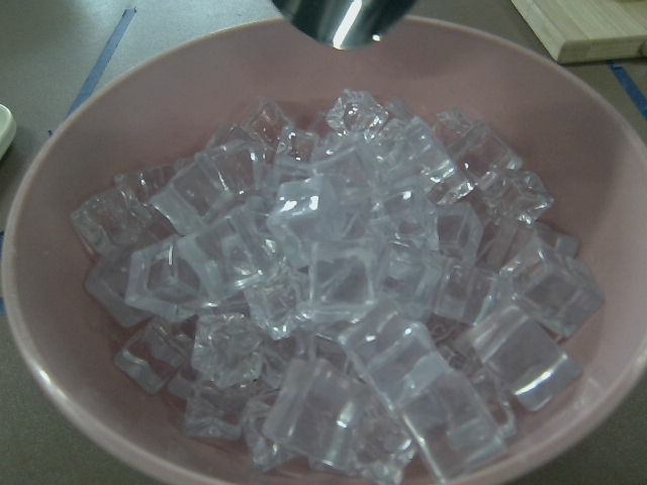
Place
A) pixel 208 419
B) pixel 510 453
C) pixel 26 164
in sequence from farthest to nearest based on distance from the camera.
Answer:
pixel 26 164 → pixel 208 419 → pixel 510 453

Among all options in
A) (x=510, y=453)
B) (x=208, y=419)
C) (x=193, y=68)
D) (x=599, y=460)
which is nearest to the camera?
(x=510, y=453)

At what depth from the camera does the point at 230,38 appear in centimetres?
20.8

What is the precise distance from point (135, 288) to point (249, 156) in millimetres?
75

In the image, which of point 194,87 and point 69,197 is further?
point 194,87

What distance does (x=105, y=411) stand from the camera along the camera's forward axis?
0.381 ft

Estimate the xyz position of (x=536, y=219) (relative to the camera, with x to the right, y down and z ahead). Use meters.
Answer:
(0.087, -0.010, 0.193)

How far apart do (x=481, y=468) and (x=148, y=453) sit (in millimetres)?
71

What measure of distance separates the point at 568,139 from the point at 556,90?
2.0 centimetres

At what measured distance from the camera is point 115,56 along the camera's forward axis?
1.280ft

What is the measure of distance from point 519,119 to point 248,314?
137 mm

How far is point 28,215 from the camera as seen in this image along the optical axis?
0.487 feet

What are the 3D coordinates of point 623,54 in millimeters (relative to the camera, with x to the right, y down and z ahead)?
(223, -143, 348)

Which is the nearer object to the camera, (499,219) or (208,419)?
(208,419)

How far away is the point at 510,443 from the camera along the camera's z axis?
0.121m

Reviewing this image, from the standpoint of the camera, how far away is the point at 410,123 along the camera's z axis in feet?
0.699

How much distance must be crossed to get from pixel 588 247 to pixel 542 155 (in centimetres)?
4.4

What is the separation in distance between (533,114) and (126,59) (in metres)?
0.330

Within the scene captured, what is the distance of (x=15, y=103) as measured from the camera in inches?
13.89

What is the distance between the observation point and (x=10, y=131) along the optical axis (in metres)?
0.310

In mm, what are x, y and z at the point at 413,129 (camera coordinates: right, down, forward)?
(40, -51, 209)

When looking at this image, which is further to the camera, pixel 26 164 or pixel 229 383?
pixel 26 164

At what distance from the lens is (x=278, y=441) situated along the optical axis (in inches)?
5.45
